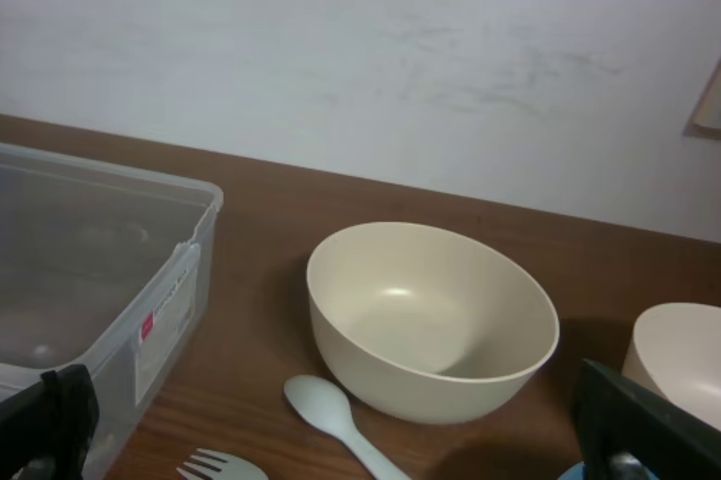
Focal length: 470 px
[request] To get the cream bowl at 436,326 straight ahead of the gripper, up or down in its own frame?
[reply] Down
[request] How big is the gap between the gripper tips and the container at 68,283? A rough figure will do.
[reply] Approx. 340 millimetres
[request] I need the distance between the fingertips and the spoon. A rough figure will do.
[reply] Approx. 213 millimetres
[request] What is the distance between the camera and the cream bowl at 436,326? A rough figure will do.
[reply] Approx. 375 millimetres
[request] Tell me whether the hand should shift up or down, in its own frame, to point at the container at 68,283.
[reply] Down
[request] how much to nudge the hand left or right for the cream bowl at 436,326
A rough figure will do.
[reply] Right by 90 millimetres
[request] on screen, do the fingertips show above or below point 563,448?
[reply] Above
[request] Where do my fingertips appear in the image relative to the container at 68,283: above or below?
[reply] Below
